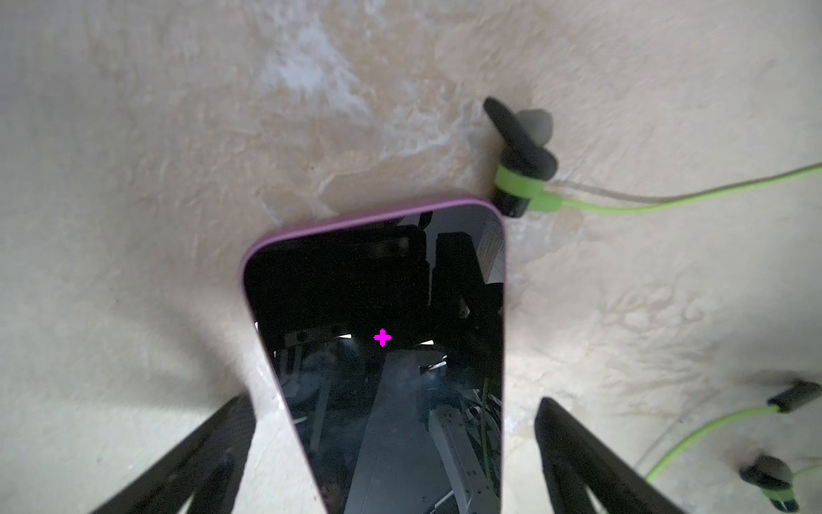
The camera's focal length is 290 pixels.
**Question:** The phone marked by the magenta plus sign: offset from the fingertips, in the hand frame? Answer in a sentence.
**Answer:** For the tool tip to get to the phone marked by the magenta plus sign, move it 0.2 in to the left, 1.2 in up and 0.0 in back.

